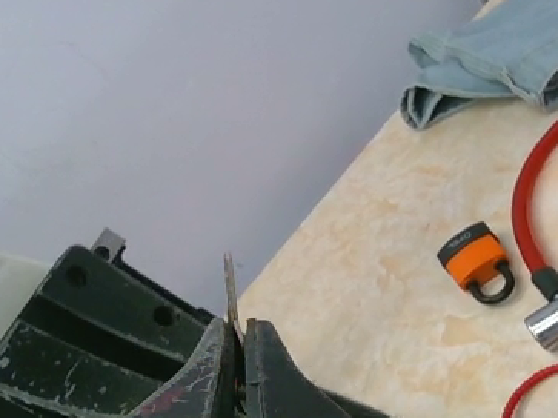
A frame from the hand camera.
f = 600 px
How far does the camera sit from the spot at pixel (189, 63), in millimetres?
about 728 mm
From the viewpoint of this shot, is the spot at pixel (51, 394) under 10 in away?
yes
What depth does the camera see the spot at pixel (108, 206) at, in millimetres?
about 720 mm
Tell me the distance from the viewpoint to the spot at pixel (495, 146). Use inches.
about 22.3 in
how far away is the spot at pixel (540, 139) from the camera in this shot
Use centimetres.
about 51.1 cm
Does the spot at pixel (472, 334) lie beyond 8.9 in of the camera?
yes
